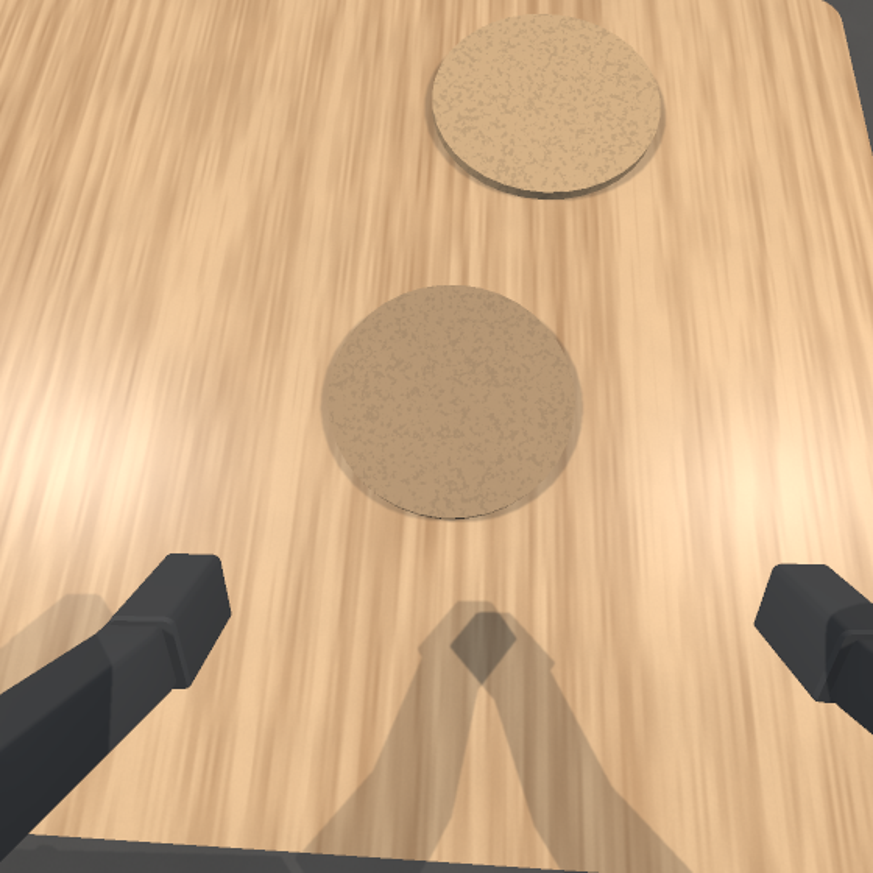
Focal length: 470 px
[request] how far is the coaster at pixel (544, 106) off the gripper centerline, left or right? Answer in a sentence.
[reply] Relative to the jaws, the side-to-side position of the coaster at pixel (544, 106) is 3.2 cm right.
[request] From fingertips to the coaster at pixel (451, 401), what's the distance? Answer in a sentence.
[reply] Distance from the claw tips to the coaster at pixel (451, 401) is estimated at 8.5 cm.
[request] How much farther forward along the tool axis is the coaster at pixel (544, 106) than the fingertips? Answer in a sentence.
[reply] The axial distance from the jaws to the coaster at pixel (544, 106) is 16.3 cm.
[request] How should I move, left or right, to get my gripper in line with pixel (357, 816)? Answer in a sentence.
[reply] In the photo, pixel (357, 816) is found to the left of the gripper.
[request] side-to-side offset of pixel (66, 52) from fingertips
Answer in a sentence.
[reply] The lateral move that lines the hand up with pixel (66, 52) is 18.4 cm left.
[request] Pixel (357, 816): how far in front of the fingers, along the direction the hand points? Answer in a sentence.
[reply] In the pointing direction, the distance still to close between the jaws and pixel (357, 816) is 1.1 cm.
